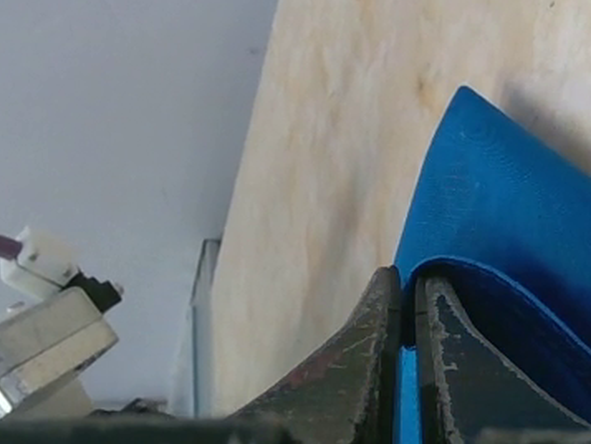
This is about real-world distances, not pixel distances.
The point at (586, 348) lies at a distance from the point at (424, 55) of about 12 cm.
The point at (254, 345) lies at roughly 44 cm from the camera.
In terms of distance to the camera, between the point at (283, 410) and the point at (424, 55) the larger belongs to the point at (424, 55).
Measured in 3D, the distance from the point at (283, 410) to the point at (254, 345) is 36 cm.
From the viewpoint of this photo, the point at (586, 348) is 12 cm away.
